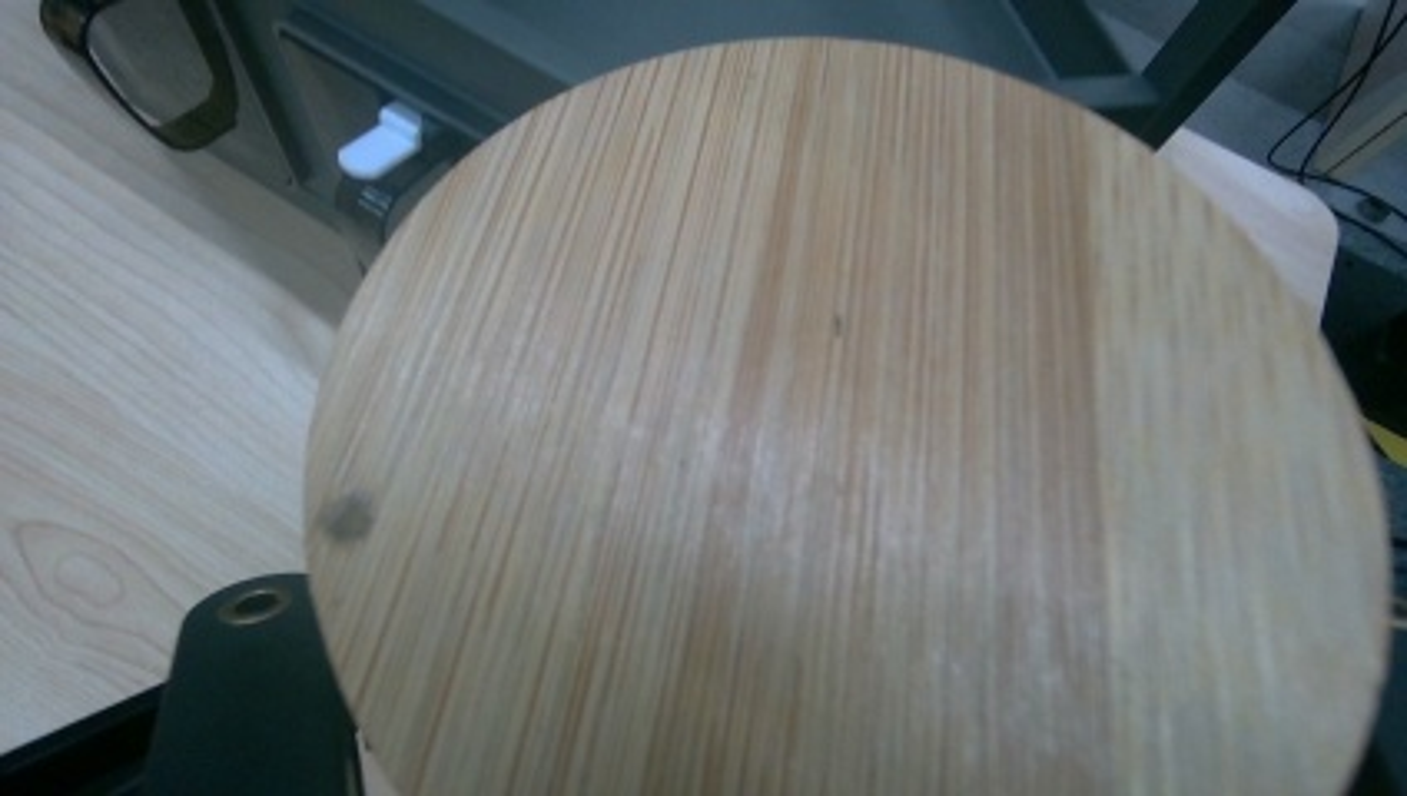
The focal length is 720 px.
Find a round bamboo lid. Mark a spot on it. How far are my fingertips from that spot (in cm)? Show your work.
Where the fingertips would meet: pixel (759, 440), depth ≈ 11.2 cm
Round bamboo lid: pixel (847, 436), depth ≈ 5.9 cm
Forward = object depth − fingertip depth = 5.9 − 11.2 = -5.3 cm
Right of the fingertips ≈ 0.3 cm
Down from the fingertips ≈ -0.3 cm
Straight-line distance = √(forward² + right² + down²) = √((-5.3)² + 0.3² + (-0.3)²) = 5.3 cm
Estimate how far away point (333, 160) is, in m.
0.217
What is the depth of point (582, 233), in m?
0.066
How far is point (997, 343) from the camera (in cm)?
6.1
